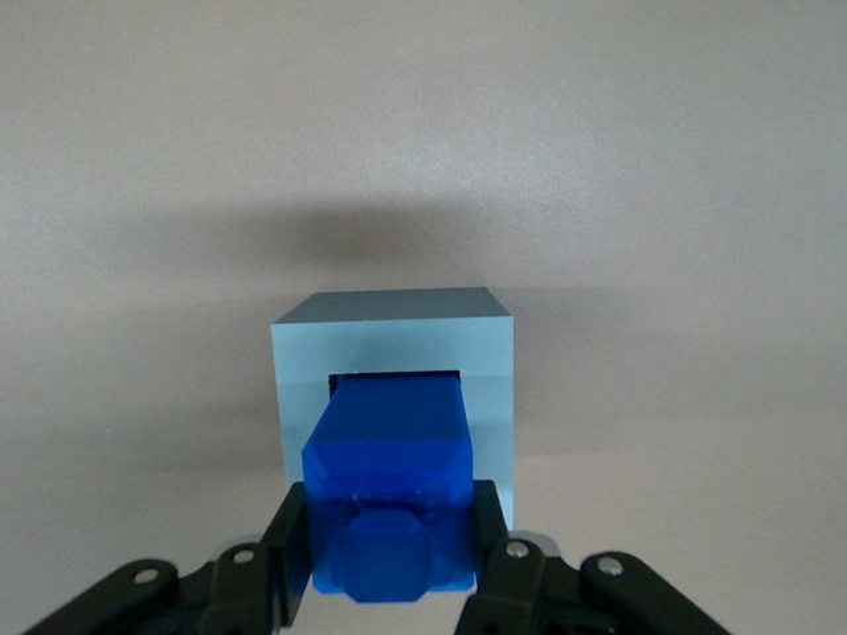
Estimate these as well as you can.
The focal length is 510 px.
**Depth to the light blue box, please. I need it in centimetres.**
18.9 centimetres

